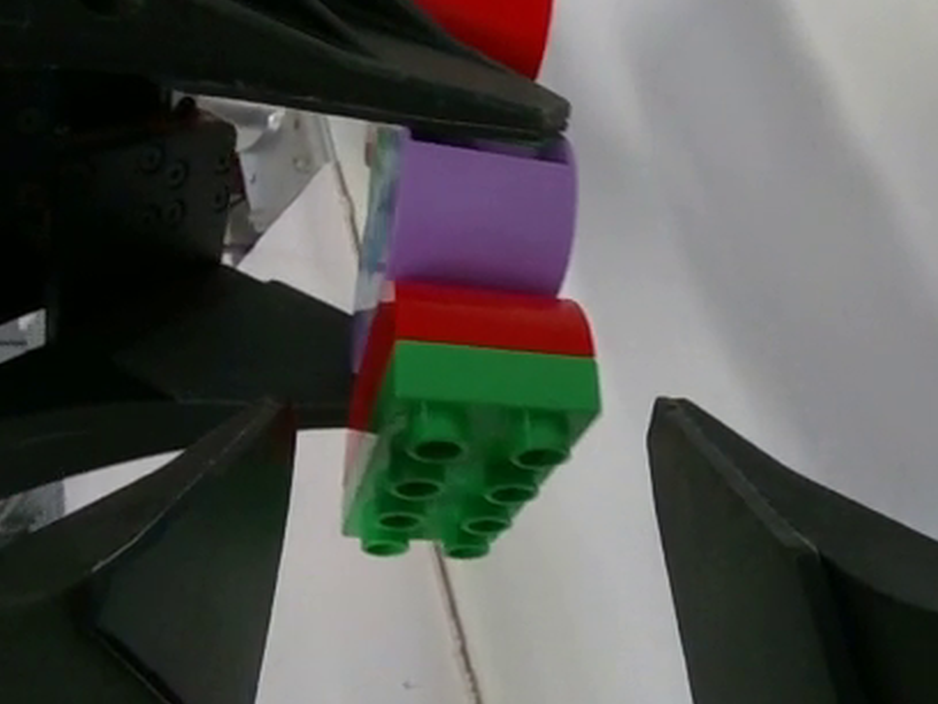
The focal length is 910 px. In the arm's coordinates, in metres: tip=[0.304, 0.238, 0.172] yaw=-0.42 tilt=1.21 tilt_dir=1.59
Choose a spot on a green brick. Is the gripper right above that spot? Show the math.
Green brick: at (477, 424)
Spot straight below the gripper: (468, 423)
Gap right in the image ~ 0.009 m
Gap up in the image ~ 0.000 m
Image right, in the arm's axes = (cos(yaw), sin(yaw)) = (cos(-0.42), sin(-0.42)) = (0.913, -0.408)
Image up, in the arm's axes = (-sin(yaw), cos(yaw)) = (0.408, 0.913)
Move = gap right * image right + gap up * image up = 0.009 * (0.913, -0.408) + 0.000 * (0.408, 0.913) = (0.008, -0.004) m
New position = tip + move = (0.304, 0.238) + (0.008, -0.004) = (0.312, 0.234) m
Length of the move = sqrt(0.008**2 + (-0.004)**2) = 0.009 m
Lined up (within 0.02 m)? 0.009 < 0.02, so yes
